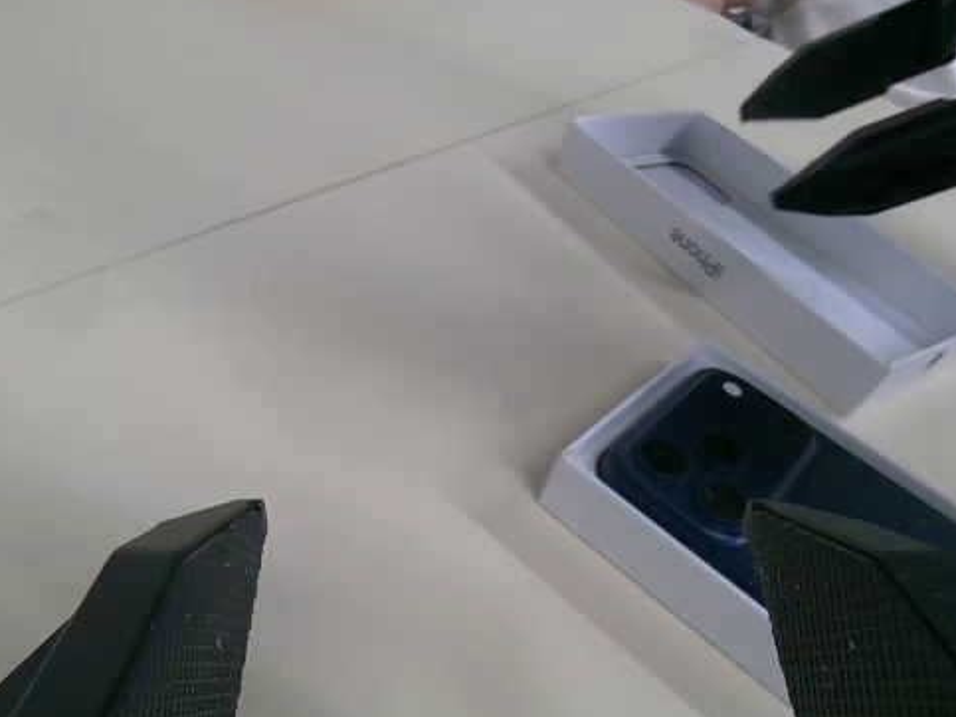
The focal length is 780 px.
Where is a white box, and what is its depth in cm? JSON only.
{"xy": [852, 311], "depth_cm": 32.8}
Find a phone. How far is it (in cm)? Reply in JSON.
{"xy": [719, 446], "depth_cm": 21.6}
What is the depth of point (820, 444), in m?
0.225
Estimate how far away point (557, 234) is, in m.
0.322
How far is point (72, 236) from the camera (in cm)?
24.8
